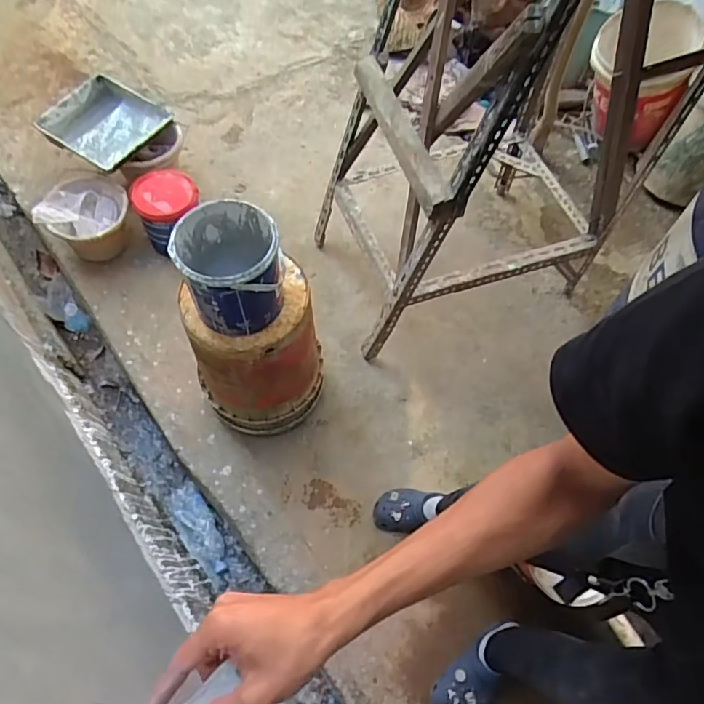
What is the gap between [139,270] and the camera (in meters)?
1.777

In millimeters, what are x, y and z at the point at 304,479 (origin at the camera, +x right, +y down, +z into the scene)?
(-128, 342, 1475)

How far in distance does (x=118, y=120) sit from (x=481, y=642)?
188.8 cm

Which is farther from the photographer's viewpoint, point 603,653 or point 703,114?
point 703,114

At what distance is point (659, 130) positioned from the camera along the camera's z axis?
2051mm

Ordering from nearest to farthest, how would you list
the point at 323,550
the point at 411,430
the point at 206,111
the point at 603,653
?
the point at 603,653, the point at 323,550, the point at 411,430, the point at 206,111

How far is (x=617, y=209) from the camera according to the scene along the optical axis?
147.5 cm

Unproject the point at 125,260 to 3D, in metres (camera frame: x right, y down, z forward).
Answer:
(-0.728, -0.296, 1.769)

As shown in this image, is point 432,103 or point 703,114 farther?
point 703,114

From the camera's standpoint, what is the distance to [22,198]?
6.521ft

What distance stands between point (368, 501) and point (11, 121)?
77.65 inches

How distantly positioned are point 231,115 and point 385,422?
56.31 inches

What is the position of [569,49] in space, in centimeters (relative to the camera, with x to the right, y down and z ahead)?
(72.6, -101.3, 184.2)

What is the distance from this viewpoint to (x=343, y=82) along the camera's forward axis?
7.698 ft

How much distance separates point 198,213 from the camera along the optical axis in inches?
40.24

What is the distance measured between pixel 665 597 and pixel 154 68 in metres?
2.712

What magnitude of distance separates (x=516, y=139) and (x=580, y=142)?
0.587 m

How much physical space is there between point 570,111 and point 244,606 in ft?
7.841

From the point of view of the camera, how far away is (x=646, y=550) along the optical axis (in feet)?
1.781

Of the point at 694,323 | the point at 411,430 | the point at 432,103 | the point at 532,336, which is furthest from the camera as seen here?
the point at 532,336

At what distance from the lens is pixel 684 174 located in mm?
1955

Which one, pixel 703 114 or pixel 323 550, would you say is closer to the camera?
pixel 323 550

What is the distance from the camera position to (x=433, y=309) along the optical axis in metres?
1.707
